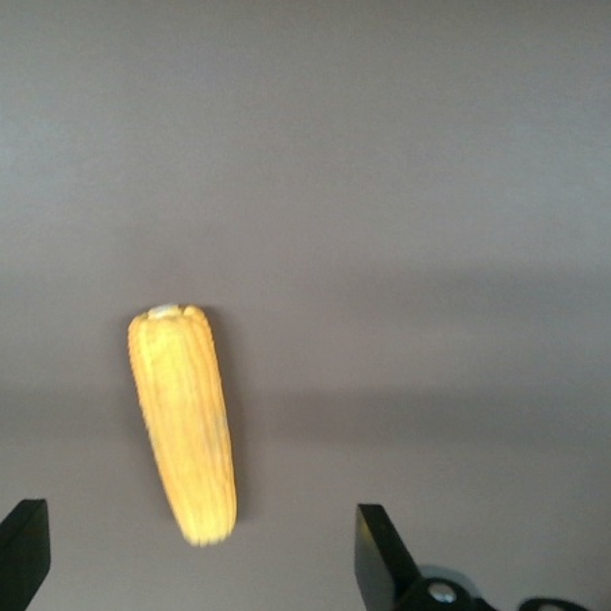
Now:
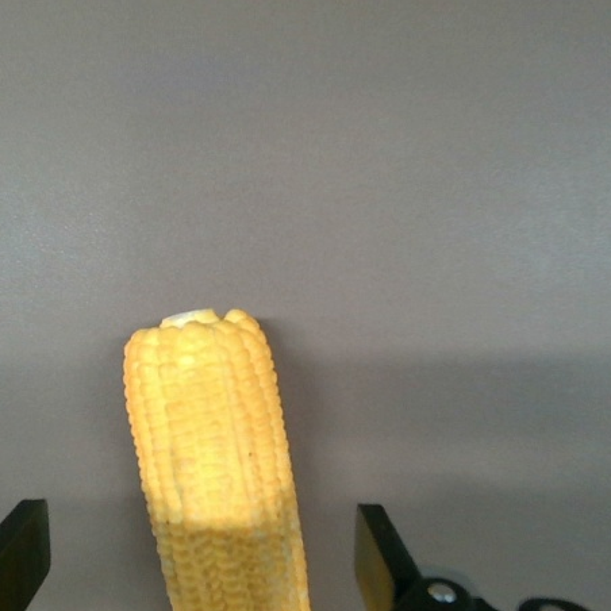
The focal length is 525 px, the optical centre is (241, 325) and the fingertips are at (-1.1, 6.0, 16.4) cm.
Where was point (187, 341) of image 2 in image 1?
[162, 329]
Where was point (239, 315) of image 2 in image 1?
[193, 310]
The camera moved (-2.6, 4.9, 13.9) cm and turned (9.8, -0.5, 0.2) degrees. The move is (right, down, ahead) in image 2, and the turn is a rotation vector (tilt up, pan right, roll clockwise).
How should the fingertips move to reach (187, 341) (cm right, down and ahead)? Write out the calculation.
Match in image 1: (162, 329)
Lens distortion: small
With the camera's turn undone = (162, 329) rotated by (-9.8, 0.5, -0.2) degrees = (166, 420)
Parallax in y = 420 - 341 = 79 px
Pixels from centre = 420 - 325 = 95 px
Depth = (focal length · move down - pixels from centre · move ahead) / parallax = (525 · 4.9 - 95 · 13.9) / 79 = (2572.5 - 1320.5) / 79 = 1252 / 79 = 15.8 cm
Right of the camera = (x - centre x) · depth / focal length = (187 - 241) · 15.8 / 525 = -1.6 cm
Down from the camera = (y - centre y) · depth / focal length = (341 - 325) · 15.8 / 525 = 0.5 cm
From the fingertips = (right, down, depth) - fingertips = (-1.6, 0.5, 15.8) - (-1.1, 6.0, 16.4) = (-0.5, -5.5, -0.6) cm
Between the fingers? no
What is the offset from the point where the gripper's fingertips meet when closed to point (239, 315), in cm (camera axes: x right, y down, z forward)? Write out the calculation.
Match in image 1: (193, 310)
Lens distortion: small
With the camera's turn undone = (193, 310) rotated by (-9.8, 0.5, -0.2) degrees = (197, 400)
Parallax in y = 400 - 315 = 85 px
Pixels from centre = 400 - 325 = 75 px
Depth = (focal length · move down - pixels from centre · move ahead) / parallax = (525 · 4.9 - 75 · 13.9) / 85 = (2572.5 - 1042.5) / 85 = 1530 / 85 = 18.0 cm
Right of the camera = (x - centre x) · depth / focal length = (239 - 241) · 18.0 / 525 = -0.1 cm
Down from the camera = (y - centre y) · depth / focal length = (315 - 325) · 18.0 / 525 = -0.3 cm
From the fingertips = (right, down, depth) - fingertips = (-0.1, -0.3, 18.0) - (-1.1, 6.0, 16.4) = (1.0, -6.3, 1.6) cm
Between the fingers? no
